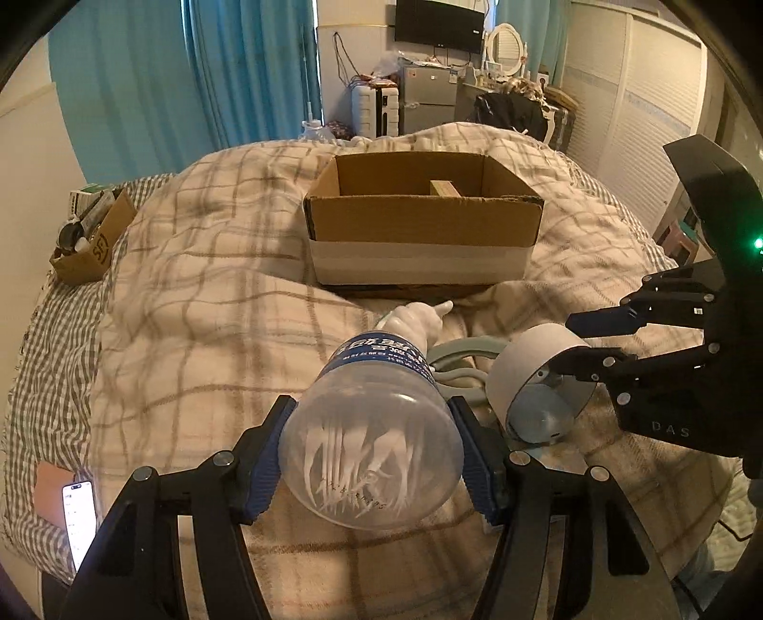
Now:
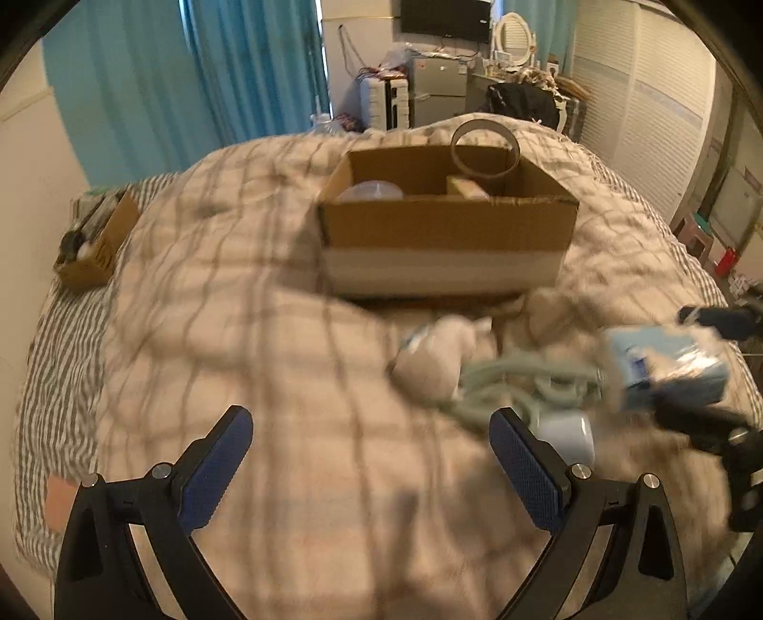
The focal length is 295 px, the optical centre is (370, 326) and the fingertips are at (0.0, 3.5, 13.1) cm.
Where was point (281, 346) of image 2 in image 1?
[269, 324]
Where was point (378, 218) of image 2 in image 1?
[361, 213]
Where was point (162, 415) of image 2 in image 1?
[159, 388]
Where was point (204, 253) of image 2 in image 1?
[200, 246]
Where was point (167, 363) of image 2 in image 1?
[164, 341]
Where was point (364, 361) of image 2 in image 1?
[342, 339]
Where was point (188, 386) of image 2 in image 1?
[185, 359]
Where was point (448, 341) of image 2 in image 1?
[414, 321]
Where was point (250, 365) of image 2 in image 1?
[242, 338]
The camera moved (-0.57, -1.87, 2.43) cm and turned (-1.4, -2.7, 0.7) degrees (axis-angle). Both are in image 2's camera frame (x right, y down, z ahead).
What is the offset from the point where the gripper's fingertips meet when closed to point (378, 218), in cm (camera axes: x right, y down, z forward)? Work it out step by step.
Match in image 1: (361, 213)
Lens distortion: small
Corrected for the turn = (361, 213) rotated by (1.4, 2.7, -0.7) degrees = (373, 205)
Shift in y = 205 - 218 = -13 px
Pixels from centre = 205 - 326 = -121 px
Depth = (focal length * move down - pixels from centre * move ahead) / shift = (295 * (-1.87) - (-121) * 2.43) / (-13) = (-551.65 - (-294.03)) / (-13) = -257.62 / (-13) = 19.8 cm
Right of the camera ≈ 0.6 cm
Down from the camera ≈ -7.6 cm
From the fingertips = (right, down, depth) - fingertips = (0.6, -7.6, 19.8) - (0.0, 3.5, 13.1) = (0.6, -11.1, 6.7) cm
Is that point where the fingertips would close? no
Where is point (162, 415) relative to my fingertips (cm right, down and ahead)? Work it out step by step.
Match in image 1: (159, 388)
Lens distortion: too large to triangulate
Depth by eye ≈ 15.0 cm
Right of the camera ≈ -13.5 cm
Down from the camera ≈ 5.8 cm
From the fingertips = (right, down, depth) - fingertips = (-13.5, 5.8, 15.0) - (0.0, 3.5, 13.1) = (-13.5, 2.3, 1.9) cm
Is that point where the fingertips would close? no
